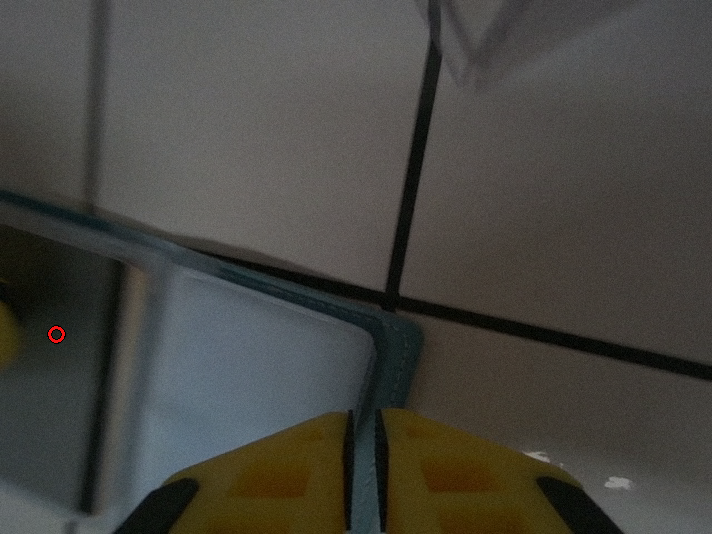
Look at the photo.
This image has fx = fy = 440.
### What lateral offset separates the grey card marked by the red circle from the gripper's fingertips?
About 9.5 cm left.

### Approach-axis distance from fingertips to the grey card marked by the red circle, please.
I'd say 4.4 cm.

